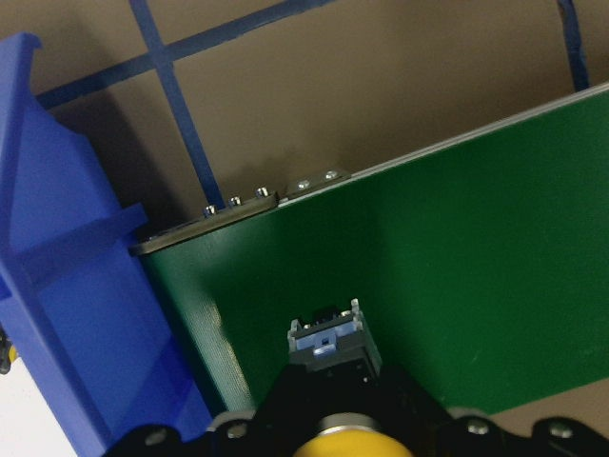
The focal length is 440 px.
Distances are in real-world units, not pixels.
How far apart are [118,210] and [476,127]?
23.1 cm

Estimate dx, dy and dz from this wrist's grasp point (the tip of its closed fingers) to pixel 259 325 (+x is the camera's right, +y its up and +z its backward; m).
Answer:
(-0.038, 0.007, -0.073)

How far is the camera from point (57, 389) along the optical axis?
0.543 ft

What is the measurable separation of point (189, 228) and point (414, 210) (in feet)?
0.371

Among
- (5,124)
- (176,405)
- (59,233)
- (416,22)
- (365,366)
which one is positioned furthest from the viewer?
(416,22)

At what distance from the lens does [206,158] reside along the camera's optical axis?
28.3 cm

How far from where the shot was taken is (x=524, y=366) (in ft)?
0.783

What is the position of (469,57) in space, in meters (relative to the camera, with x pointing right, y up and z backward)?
(0.100, 0.107, -0.272)

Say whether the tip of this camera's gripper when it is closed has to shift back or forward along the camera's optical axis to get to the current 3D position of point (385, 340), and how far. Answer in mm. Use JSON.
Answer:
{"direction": "forward", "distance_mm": 76}

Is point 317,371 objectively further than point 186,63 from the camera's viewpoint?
No

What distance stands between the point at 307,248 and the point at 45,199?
0.407ft

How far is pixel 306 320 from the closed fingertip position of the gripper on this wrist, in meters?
0.076

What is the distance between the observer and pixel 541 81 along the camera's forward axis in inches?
10.86

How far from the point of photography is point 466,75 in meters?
0.275

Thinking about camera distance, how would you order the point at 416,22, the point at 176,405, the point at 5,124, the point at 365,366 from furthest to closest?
the point at 416,22 > the point at 176,405 > the point at 5,124 > the point at 365,366

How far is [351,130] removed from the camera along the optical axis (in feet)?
0.920

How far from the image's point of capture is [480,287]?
23.1cm

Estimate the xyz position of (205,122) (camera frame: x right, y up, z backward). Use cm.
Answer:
(-6.4, 6.8, -27.8)

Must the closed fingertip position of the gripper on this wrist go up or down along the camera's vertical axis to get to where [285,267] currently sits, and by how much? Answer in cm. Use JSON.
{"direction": "up", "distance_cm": 3.9}

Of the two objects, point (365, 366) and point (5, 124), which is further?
point (5, 124)

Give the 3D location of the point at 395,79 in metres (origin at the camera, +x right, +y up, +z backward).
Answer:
(0.055, 0.094, -0.274)

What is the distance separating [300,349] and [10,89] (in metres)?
0.167

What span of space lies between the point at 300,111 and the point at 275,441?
21.0 centimetres

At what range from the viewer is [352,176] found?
0.220 m

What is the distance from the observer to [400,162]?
0.217 meters

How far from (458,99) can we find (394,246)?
115 mm

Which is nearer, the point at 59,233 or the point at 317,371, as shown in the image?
the point at 317,371
